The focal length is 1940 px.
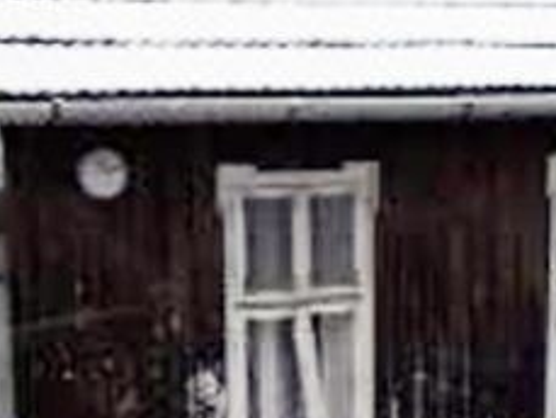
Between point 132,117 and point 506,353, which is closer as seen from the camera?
point 132,117

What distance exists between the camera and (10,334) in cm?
845

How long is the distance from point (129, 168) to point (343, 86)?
106 centimetres

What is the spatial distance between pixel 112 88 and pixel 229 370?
163 cm

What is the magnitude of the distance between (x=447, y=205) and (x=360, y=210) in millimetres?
545

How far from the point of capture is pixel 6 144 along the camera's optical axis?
333 inches

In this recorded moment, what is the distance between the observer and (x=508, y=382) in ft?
33.1

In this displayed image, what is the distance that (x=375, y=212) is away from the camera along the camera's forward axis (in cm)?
954

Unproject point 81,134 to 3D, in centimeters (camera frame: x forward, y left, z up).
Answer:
(870, 87, 33)

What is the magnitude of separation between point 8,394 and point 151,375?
2.78ft

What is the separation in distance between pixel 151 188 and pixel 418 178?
1.50m

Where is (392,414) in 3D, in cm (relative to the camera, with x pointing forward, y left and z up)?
(968, -57, -103)

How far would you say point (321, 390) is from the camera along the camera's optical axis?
9.48 metres

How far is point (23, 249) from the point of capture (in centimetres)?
854

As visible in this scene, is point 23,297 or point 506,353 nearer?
point 23,297

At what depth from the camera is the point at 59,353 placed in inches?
342

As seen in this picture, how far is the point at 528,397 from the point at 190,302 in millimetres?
2115

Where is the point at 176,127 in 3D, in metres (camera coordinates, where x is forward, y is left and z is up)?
(8.96, 0.47, 0.37)

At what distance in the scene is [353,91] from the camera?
354 inches

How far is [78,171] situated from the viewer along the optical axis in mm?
8690
